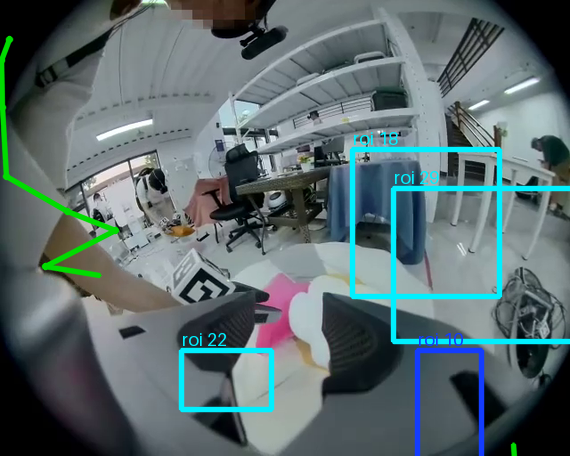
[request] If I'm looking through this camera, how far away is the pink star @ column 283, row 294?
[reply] 45.6 cm
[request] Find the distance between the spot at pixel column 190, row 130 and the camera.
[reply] 325.3 cm
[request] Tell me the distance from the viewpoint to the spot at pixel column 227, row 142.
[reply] 450.6 cm
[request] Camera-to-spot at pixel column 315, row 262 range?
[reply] 71.3 cm
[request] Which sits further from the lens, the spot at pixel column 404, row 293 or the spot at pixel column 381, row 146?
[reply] The spot at pixel column 381, row 146
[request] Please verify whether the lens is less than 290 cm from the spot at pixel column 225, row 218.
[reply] Yes
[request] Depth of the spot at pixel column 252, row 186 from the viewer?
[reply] 86.6 cm
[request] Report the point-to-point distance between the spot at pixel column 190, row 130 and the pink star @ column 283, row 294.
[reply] 543.4 cm
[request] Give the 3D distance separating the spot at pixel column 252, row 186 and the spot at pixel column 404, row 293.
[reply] 97.8 cm
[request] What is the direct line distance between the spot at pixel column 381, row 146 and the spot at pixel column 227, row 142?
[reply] 548.7 cm
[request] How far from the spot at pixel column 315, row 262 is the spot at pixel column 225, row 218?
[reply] 99.6 cm
